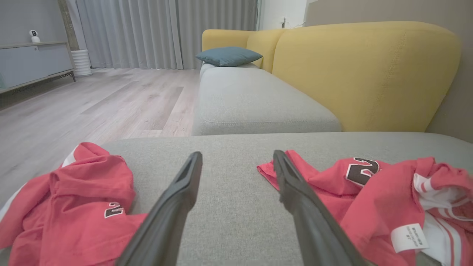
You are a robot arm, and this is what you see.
How much distance separates the camera from the teal pillow? (Unit: centimetres) Leave out the unit.

159.6

To pick up the label, how wide is it across? (Unit: centimetres) Leave out the unit.

3.1

Let me know the depth of the garment at column 378, row 196. (Unit: centimetres) Leave out the unit.

21.1

Which one is closer up, the label or the yellow backrest at column 373, row 68?

label

